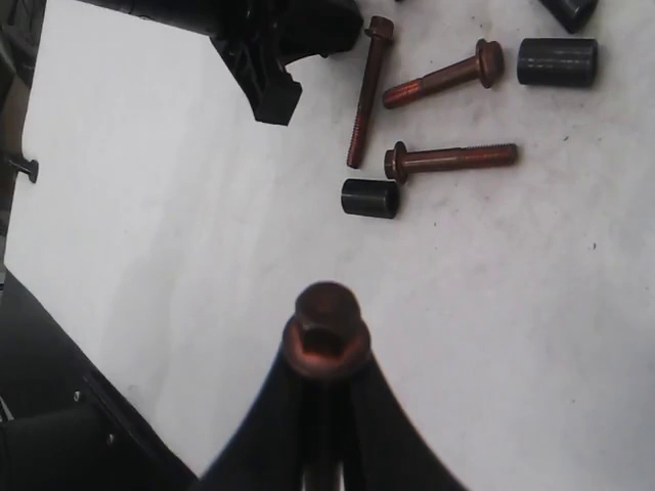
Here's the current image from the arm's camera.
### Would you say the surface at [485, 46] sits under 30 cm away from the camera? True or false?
True

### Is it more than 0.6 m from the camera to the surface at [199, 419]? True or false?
False

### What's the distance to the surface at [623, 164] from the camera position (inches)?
Roughly 8.3 in

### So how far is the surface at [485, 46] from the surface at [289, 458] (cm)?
Roughly 21.0 cm

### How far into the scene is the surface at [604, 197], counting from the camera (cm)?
Roughly 21.4 cm

